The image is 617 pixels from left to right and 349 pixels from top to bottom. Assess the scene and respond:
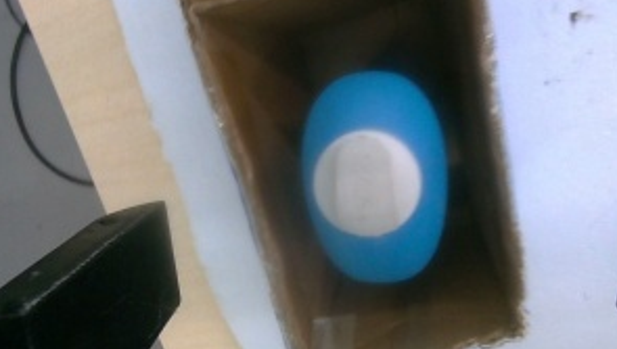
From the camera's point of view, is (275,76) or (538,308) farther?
(538,308)

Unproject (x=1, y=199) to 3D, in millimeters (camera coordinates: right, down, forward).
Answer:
(-779, 67, 1227)

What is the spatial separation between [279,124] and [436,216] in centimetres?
9.8

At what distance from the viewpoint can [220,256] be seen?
1.235 ft

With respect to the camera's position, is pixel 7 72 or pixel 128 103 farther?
pixel 7 72

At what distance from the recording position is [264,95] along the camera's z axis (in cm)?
21.7

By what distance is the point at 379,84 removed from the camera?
15.5 cm

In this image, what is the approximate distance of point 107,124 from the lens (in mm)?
390

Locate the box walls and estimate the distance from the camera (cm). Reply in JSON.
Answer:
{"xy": [482, 109], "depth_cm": 16.5}

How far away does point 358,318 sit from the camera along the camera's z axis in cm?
21.4

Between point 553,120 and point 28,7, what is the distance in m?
0.406

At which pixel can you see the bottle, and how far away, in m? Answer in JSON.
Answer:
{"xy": [375, 176], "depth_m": 0.131}

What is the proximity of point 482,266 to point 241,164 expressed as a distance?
137 mm

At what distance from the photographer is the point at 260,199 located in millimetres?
181

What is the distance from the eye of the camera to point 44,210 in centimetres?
120.8

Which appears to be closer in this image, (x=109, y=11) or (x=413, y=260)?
(x=413, y=260)

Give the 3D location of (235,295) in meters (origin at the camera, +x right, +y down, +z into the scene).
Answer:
(-0.060, 0.101, 0.379)

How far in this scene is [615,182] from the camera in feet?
0.962

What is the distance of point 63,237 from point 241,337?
100.3 cm
